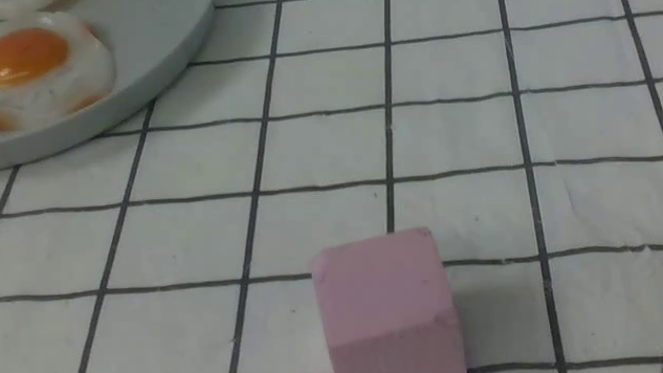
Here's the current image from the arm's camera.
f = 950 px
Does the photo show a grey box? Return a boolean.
false
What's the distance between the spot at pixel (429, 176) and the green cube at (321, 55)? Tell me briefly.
The camera can't see the green cube from here.
